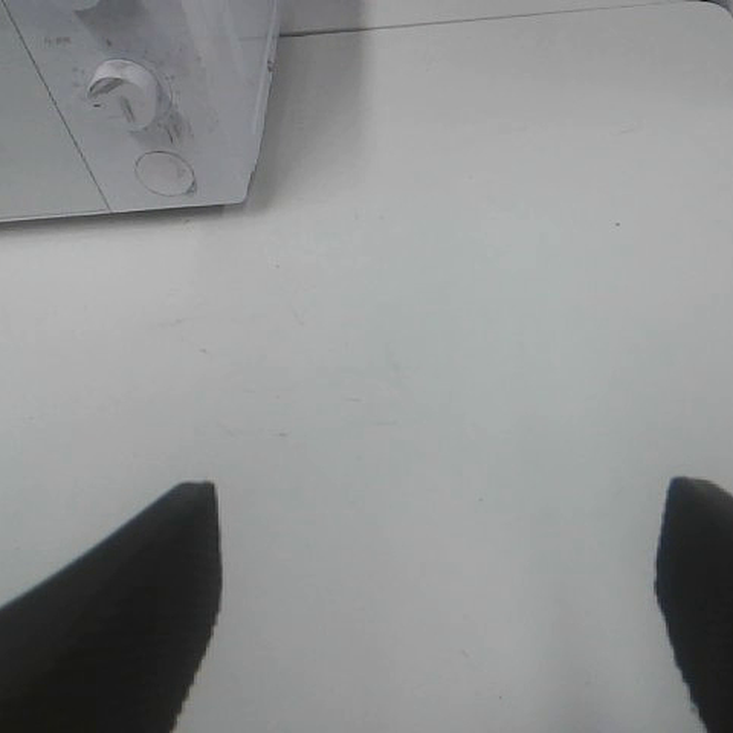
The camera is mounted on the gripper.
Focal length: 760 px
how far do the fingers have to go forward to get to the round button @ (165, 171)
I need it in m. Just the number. 0.403
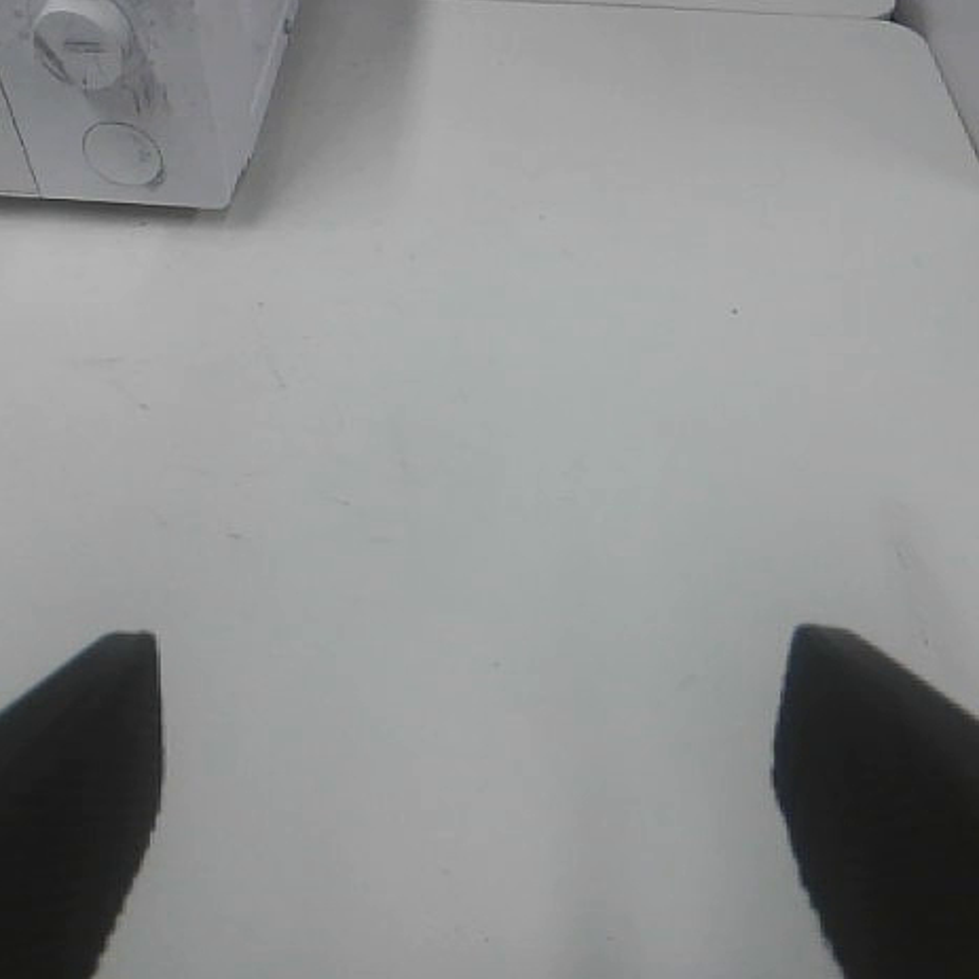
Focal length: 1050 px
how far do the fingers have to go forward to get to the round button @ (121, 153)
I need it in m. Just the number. 0.411
